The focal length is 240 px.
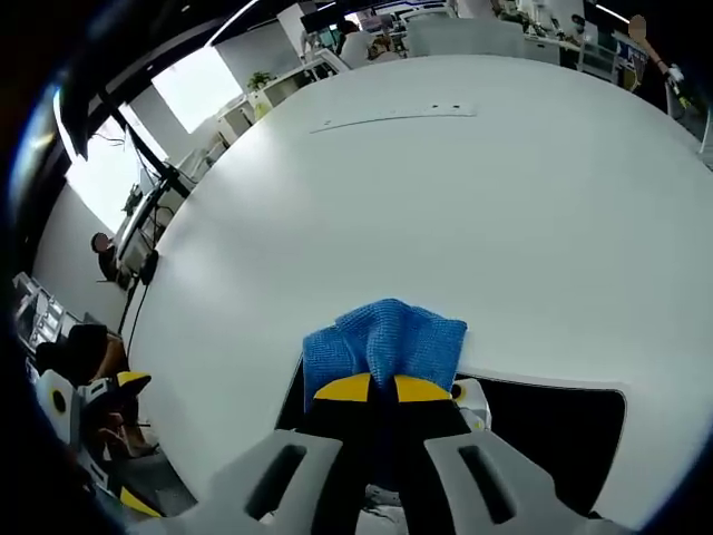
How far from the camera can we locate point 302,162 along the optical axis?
0.319 meters

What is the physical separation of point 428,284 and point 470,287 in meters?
0.030

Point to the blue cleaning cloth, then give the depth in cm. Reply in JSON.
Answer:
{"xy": [383, 340], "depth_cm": 11.3}

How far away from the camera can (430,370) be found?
0.109 m

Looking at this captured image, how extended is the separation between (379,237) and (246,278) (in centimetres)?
14.8

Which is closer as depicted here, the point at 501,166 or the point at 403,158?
the point at 501,166

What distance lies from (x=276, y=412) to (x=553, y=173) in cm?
33.0

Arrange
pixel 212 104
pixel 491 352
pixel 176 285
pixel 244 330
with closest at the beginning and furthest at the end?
pixel 491 352 < pixel 244 330 < pixel 176 285 < pixel 212 104

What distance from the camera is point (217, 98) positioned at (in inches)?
120.58

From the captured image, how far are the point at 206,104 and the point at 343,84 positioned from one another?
4.900 meters

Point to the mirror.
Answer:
(557, 430)

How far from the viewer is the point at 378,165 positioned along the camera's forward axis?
24.9cm

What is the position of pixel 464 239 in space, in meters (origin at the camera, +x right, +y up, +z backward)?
(0.072, 0.024, -0.167)

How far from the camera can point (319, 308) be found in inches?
7.00

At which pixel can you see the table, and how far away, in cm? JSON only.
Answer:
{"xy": [446, 201], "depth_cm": 19.1}

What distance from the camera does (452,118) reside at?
0.874 ft

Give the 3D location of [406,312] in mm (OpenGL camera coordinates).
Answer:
(19, -22, -121)

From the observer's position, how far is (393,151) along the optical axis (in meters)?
0.256

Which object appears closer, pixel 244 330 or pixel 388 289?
pixel 388 289

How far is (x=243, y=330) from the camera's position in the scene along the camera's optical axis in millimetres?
192
